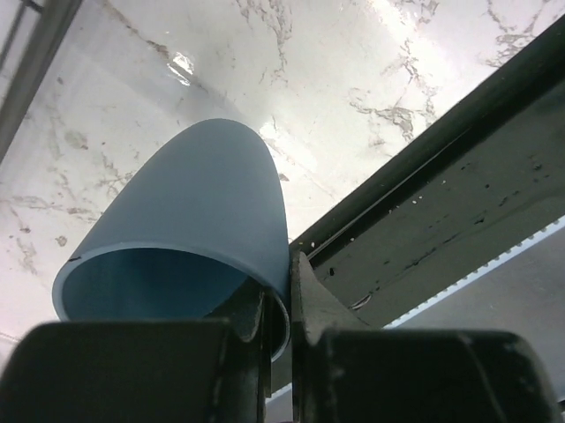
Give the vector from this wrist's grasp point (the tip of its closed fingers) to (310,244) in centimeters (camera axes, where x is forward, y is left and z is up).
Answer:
(14.6, -2.1, -0.8)

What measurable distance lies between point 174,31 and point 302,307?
174 millimetres

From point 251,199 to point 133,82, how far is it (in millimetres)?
136

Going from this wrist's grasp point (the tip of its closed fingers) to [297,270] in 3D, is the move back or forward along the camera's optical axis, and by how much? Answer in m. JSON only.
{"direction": "back", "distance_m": 0.037}

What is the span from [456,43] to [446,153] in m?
0.077

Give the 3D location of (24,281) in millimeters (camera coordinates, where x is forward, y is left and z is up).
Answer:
(291, 224, -59)

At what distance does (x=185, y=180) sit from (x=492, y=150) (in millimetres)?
226

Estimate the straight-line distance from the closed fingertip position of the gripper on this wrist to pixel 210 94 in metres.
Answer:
0.118

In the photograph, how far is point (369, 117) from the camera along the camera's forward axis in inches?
8.90

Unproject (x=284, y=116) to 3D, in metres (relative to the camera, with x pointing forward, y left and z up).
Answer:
(0.222, 0.002, 0.062)

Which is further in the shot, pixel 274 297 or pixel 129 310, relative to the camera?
pixel 129 310

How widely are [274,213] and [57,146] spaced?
7.04 inches

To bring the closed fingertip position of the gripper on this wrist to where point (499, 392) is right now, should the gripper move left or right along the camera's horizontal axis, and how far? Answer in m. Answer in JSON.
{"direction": "right", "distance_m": 0.020}

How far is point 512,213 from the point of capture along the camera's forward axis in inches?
10.93

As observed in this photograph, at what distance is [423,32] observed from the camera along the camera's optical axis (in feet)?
0.647

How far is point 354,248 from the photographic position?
11.54 inches

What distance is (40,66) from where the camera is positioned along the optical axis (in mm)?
194

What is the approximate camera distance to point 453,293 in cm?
33.3

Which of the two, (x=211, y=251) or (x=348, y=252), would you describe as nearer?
(x=211, y=251)

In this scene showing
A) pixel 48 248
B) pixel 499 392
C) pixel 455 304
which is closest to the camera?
pixel 499 392

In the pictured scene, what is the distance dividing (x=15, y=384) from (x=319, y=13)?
20.5 centimetres

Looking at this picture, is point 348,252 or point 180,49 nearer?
point 180,49

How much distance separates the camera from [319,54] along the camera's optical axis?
201 mm

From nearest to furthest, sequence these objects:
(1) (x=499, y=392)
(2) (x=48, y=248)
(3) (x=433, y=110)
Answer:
(1) (x=499, y=392), (3) (x=433, y=110), (2) (x=48, y=248)

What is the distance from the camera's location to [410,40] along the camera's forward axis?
7.85 inches

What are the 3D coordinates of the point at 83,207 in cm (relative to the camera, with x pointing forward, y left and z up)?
(25.1, 14.9, 0.4)

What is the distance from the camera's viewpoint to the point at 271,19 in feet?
0.618
